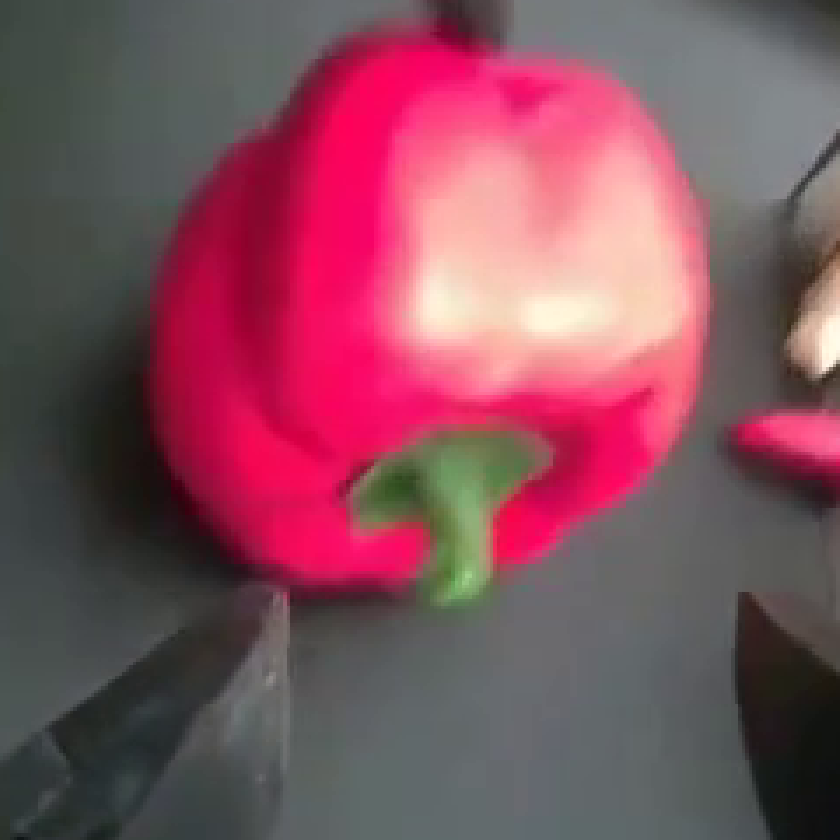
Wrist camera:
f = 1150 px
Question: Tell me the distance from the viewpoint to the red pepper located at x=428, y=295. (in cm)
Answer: 13.9

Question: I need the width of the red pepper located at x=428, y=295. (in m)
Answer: 0.076

